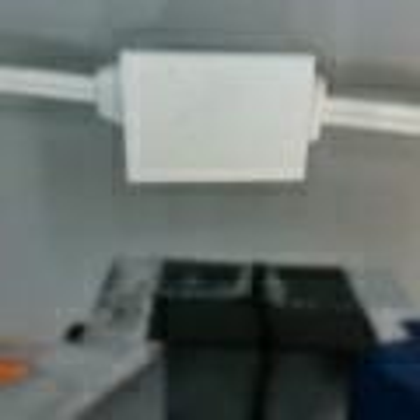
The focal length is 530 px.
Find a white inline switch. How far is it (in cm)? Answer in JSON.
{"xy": [218, 117], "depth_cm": 12.3}
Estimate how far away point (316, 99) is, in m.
0.131
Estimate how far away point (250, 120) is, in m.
0.123
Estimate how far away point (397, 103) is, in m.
0.142
